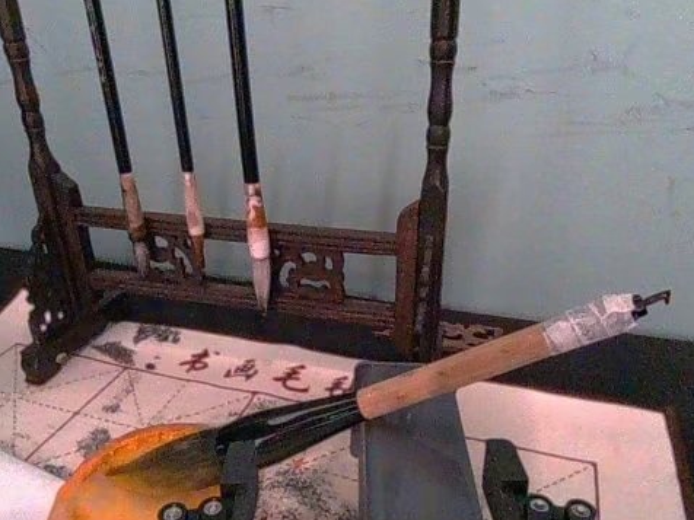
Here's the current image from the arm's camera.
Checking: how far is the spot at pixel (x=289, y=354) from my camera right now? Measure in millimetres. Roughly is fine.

397 mm

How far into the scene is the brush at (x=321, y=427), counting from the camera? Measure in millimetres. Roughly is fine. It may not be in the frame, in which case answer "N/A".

237 mm

